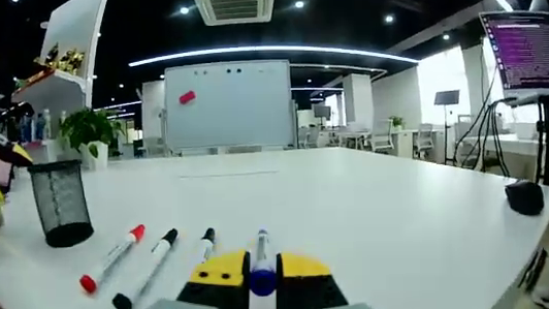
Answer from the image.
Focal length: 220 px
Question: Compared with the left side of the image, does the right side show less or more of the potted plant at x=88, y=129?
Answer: less

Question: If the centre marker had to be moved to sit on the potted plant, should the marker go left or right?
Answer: left

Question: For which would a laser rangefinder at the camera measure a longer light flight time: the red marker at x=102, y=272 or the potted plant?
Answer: the potted plant

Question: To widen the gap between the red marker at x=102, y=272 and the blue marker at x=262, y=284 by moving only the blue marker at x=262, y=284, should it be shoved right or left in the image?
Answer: right

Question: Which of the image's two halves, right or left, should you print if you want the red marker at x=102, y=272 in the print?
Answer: left

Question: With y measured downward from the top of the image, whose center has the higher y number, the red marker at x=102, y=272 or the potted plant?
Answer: the red marker

